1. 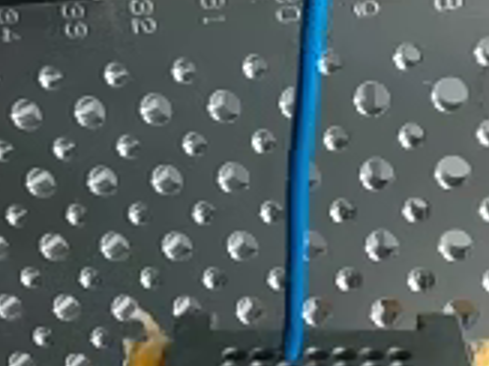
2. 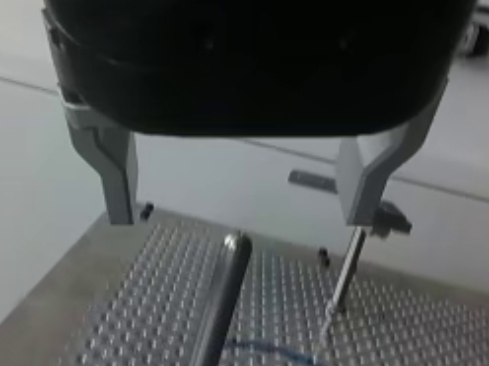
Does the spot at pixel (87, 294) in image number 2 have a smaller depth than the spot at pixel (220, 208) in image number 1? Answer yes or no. No.
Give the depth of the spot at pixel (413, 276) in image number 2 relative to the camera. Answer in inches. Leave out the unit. 28.3
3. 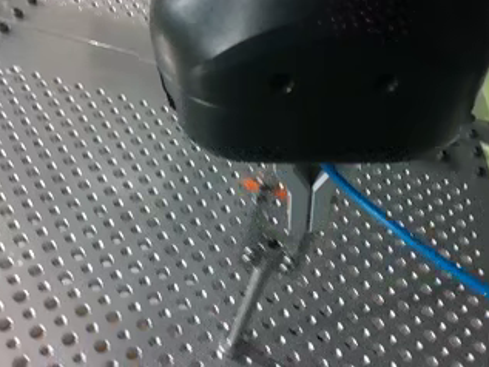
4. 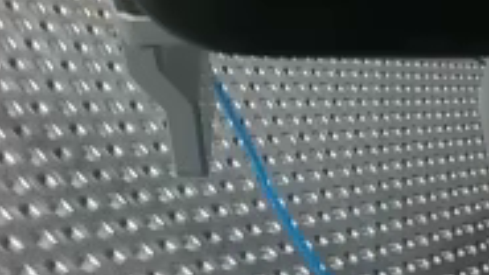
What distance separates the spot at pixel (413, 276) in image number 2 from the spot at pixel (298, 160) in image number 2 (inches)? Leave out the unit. 18.4
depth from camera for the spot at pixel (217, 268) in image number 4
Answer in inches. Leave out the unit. 14.9
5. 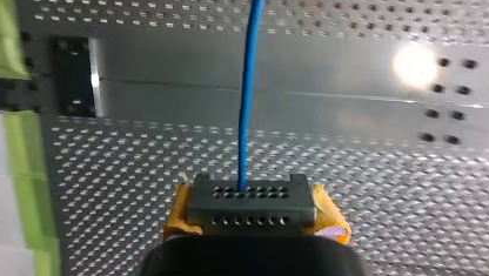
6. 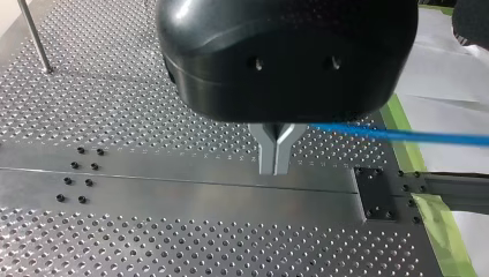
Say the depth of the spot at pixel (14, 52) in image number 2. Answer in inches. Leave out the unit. 54.1
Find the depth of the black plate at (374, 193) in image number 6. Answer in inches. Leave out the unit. 22.1
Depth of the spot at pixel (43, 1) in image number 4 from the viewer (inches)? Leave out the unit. 17.5
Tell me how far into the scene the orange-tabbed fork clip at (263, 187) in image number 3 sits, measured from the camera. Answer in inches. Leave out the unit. 15.9
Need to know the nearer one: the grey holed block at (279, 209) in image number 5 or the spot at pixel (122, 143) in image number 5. grey holed block at (279, 209) in image number 5
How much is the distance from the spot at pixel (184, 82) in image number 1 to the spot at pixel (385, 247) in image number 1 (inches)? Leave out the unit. 2.8
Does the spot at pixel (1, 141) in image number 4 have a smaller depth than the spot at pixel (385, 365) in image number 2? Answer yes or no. Yes.
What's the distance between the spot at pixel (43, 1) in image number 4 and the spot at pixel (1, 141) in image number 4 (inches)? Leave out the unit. 4.5
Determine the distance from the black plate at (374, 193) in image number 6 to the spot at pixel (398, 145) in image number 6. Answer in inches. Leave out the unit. 5.2
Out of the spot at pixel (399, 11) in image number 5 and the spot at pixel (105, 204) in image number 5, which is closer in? spot at pixel (399, 11) in image number 5
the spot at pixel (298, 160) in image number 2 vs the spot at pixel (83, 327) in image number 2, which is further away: spot at pixel (298, 160) in image number 2
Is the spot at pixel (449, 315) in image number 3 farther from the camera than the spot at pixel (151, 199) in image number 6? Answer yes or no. No.
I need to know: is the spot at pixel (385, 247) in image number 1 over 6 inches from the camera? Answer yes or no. Yes.
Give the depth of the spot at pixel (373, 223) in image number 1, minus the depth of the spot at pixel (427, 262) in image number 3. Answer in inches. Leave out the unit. -5.5
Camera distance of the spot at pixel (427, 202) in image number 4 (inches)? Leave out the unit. 20.5
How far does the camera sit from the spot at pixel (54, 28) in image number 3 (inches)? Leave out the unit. 19.6
